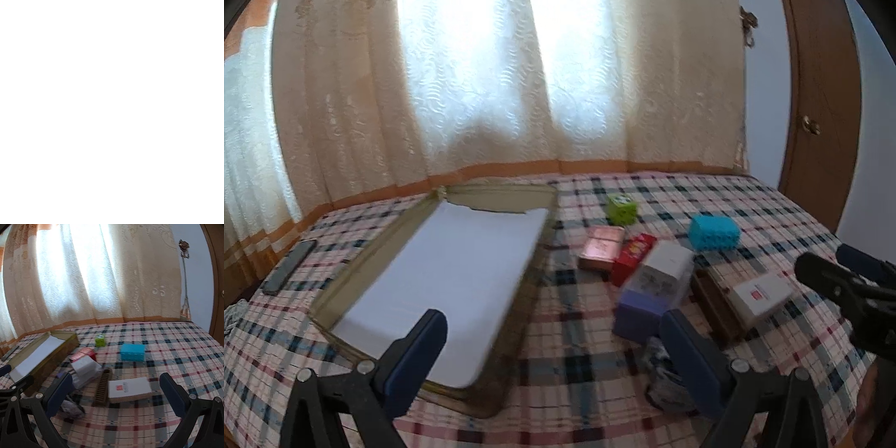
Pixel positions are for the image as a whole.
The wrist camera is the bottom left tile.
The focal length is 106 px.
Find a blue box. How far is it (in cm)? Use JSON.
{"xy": [132, 352], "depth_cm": 26.7}
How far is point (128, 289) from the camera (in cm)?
44.2
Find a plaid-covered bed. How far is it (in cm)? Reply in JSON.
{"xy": [191, 355], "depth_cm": 26.0}
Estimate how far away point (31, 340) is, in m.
0.521
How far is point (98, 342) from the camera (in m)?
0.355
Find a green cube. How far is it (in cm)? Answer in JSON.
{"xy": [99, 340], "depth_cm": 35.3}
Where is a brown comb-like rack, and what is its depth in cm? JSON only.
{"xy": [102, 387], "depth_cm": 20.2}
